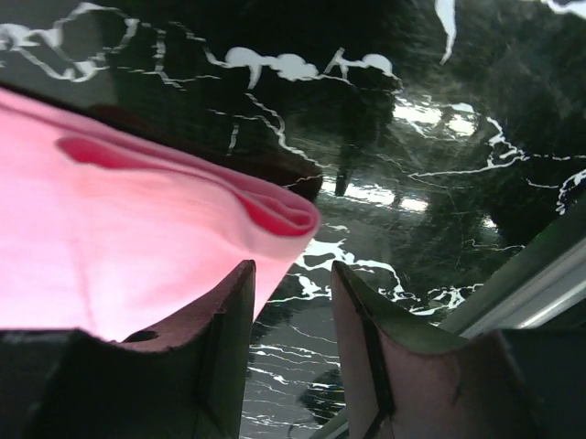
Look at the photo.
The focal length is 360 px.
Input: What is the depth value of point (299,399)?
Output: about 36.5 centimeters
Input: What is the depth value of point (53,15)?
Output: about 10.9 centimeters
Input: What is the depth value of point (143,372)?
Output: about 4.6 centimeters
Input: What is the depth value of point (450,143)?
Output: about 12.8 centimeters
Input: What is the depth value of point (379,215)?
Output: about 15.9 centimeters
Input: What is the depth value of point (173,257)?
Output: about 18.4 centimeters
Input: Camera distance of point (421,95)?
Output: about 11.6 centimeters
